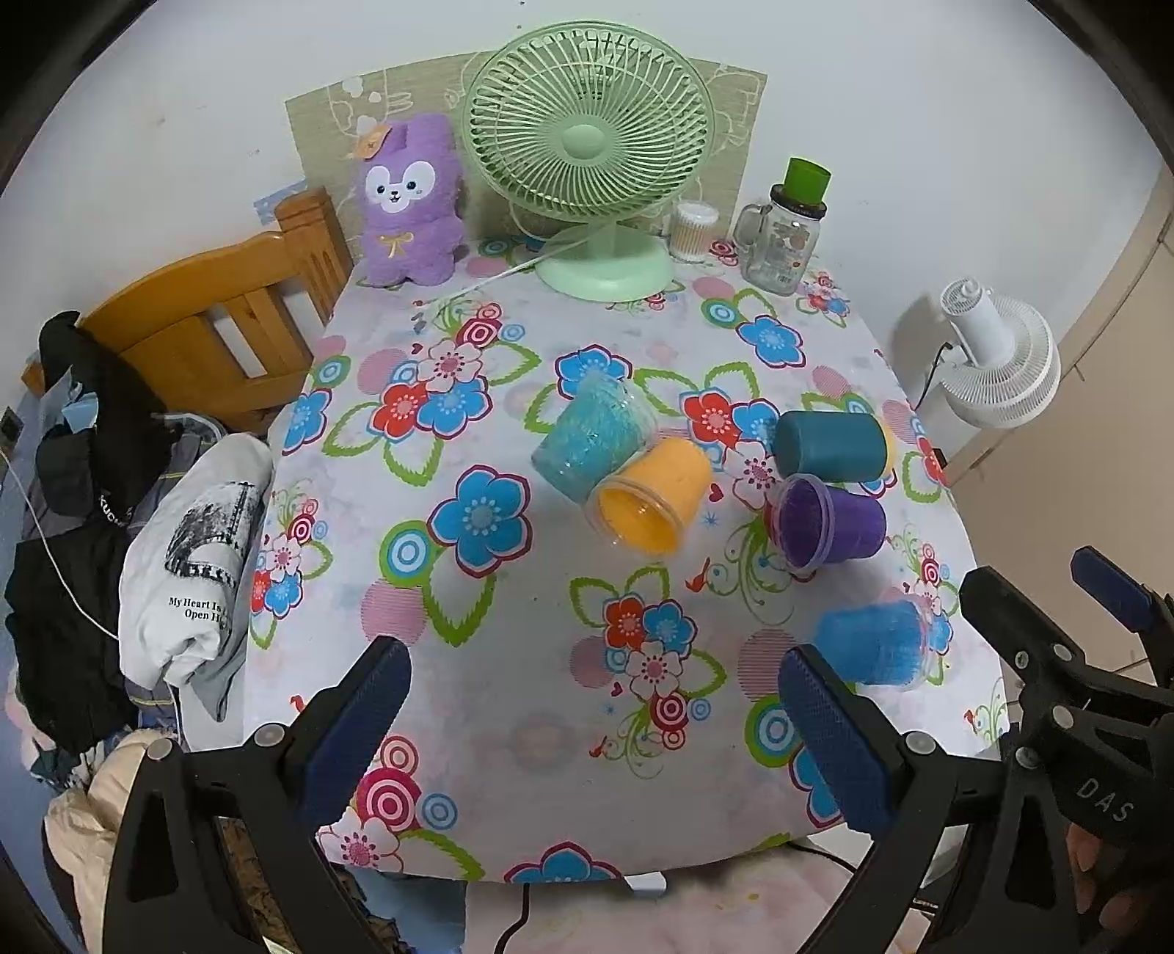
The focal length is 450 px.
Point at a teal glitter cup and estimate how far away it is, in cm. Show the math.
Pixel: (605, 425)
Endpoints: (558, 490), (631, 388)
Span in pixels = √((631 - 558)² + (490 - 388)²) = 125 px
Physical span ≈ 9.5 cm
Distance = focal length × physical span / span in pixels = 450 × 9.5 / 125 = 34.2 cm
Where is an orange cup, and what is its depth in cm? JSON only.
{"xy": [670, 485], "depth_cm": 30.1}
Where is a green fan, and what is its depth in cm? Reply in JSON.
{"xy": [588, 124], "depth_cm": 25.8}
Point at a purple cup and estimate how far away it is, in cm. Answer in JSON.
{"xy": [817, 525], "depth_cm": 31.5}
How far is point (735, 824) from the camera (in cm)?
25.6
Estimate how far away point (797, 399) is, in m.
0.429
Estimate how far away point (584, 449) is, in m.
0.324
